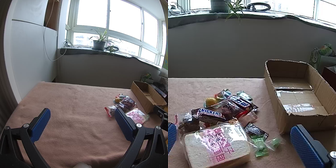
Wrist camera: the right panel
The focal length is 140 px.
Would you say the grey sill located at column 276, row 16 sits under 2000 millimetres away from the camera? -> Yep.
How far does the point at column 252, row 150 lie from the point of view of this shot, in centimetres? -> 24.0 centimetres.
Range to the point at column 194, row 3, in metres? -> 1.288 metres.
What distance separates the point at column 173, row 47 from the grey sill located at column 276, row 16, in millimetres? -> 682 millimetres.
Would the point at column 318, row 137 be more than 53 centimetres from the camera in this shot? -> Nope.
